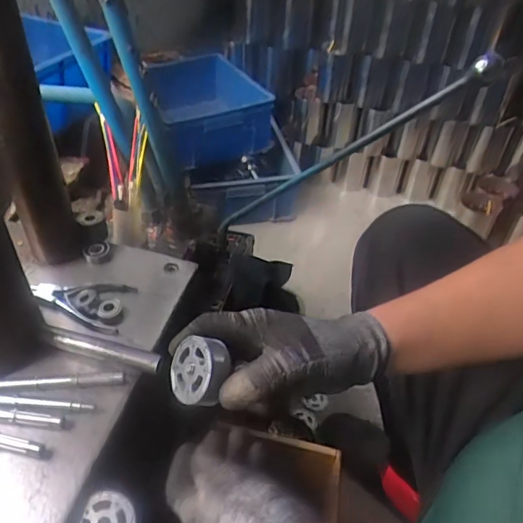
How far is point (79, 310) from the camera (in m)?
0.57
